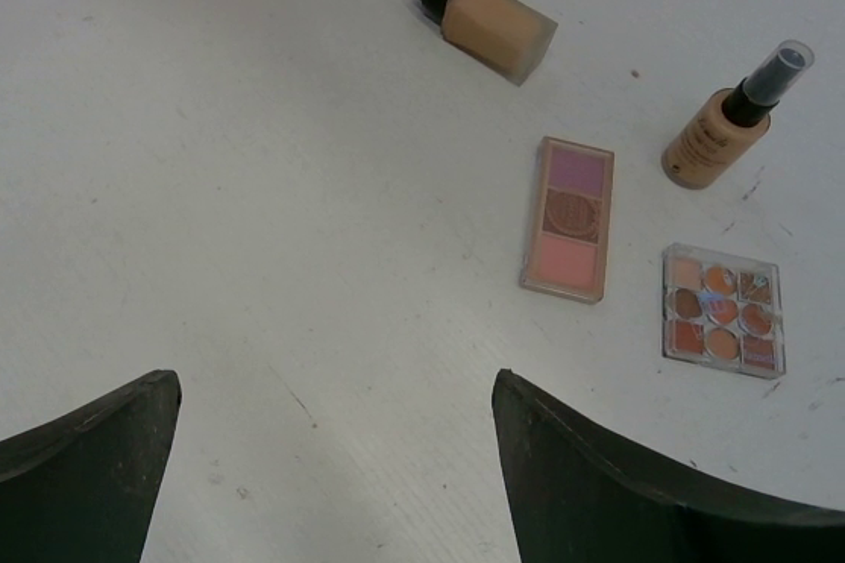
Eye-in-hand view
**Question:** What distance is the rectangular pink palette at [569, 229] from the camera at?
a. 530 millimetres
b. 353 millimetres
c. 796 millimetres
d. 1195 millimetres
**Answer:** b

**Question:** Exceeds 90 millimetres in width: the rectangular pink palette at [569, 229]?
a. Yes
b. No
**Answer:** b

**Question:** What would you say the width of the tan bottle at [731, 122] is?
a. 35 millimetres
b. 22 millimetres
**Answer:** a

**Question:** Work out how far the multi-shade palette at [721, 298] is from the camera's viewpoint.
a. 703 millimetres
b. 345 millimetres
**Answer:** b

